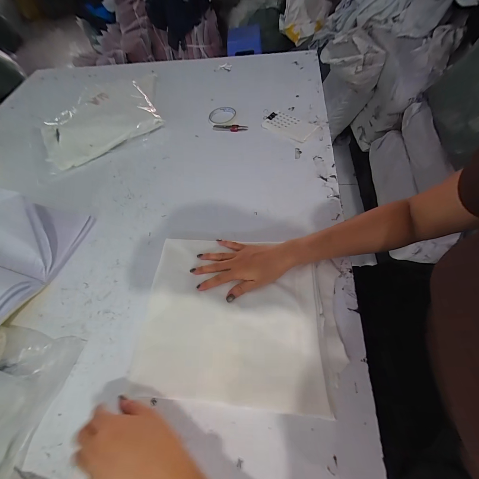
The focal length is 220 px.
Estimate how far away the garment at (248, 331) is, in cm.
38.2
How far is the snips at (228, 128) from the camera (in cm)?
65.7
